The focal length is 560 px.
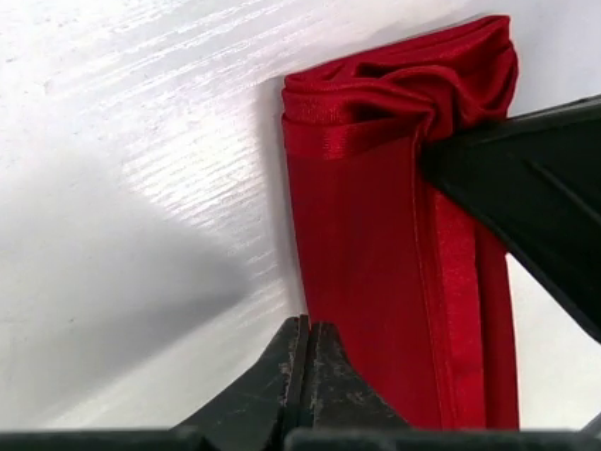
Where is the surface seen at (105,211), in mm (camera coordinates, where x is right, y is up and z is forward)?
(-48, 3, 140)

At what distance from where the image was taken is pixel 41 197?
13.2cm

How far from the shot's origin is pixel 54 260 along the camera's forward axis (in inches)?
5.41

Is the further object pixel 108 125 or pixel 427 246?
pixel 427 246

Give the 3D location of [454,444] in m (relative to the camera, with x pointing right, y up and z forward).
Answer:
(0.009, -0.013, 0.032)

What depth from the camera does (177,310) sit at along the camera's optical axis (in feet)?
0.52

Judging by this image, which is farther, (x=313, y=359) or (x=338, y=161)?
(x=338, y=161)

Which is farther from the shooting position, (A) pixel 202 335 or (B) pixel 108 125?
(A) pixel 202 335

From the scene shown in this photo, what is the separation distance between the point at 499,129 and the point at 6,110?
12.2 cm

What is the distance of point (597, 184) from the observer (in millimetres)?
132

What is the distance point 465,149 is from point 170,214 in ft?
0.28

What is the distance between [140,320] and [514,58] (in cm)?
13.8

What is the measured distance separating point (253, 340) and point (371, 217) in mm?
53

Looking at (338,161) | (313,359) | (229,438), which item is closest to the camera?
(229,438)

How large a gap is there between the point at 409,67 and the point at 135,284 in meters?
0.10

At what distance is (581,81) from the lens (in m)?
0.21

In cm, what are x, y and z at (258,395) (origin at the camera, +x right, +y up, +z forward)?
(-0.7, -2.8, 9.0)

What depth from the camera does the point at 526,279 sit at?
23.5 centimetres

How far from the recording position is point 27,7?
12.1 centimetres

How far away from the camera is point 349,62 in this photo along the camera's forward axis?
0.515 feet

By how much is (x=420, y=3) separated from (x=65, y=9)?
0.10m

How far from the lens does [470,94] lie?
0.17m

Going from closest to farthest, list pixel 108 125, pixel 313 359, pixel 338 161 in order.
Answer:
1. pixel 313 359
2. pixel 108 125
3. pixel 338 161
